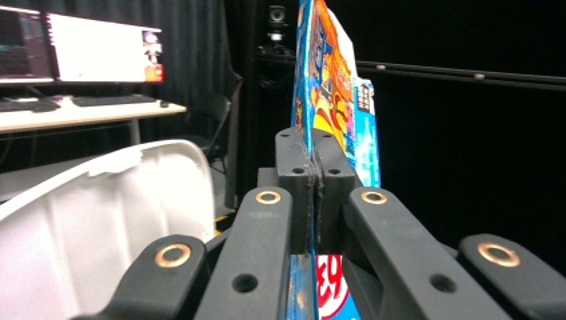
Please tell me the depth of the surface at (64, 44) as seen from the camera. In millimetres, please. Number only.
1559
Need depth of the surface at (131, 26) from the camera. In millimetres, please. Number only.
1790
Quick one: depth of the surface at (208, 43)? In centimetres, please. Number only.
259.4
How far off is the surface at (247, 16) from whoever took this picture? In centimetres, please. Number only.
144.7
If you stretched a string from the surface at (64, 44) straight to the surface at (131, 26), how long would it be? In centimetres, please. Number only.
39.4
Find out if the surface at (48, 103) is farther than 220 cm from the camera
no
